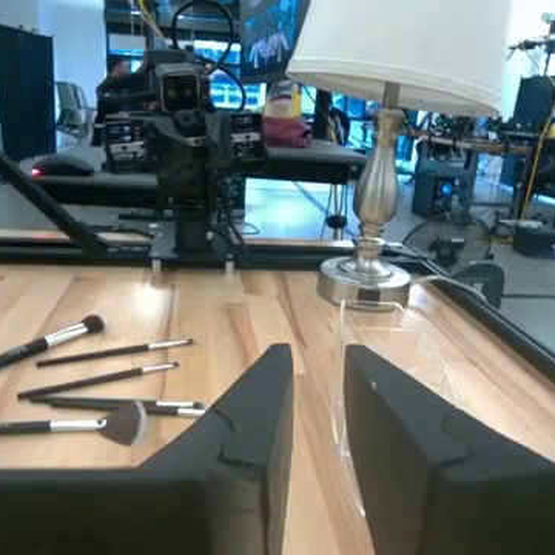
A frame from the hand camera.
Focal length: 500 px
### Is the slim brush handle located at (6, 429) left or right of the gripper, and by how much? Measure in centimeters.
Left 21.1 cm

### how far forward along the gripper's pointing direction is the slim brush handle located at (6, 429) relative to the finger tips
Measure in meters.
Around 0.212 m

